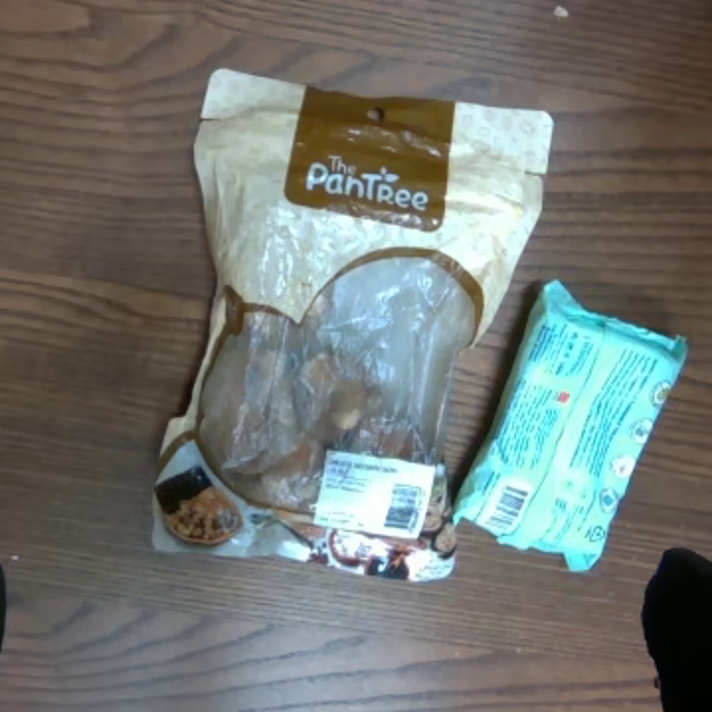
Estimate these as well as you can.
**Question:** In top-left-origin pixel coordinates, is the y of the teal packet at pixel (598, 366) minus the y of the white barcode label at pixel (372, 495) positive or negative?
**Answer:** negative

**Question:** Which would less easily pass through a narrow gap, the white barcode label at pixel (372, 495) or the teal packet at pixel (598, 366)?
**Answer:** the teal packet

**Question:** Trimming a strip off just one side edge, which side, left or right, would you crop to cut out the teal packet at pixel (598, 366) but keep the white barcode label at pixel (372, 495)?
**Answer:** right

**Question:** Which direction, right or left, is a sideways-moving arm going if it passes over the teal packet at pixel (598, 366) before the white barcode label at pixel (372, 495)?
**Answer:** left

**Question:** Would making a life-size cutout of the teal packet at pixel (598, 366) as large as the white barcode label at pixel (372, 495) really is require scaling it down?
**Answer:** yes

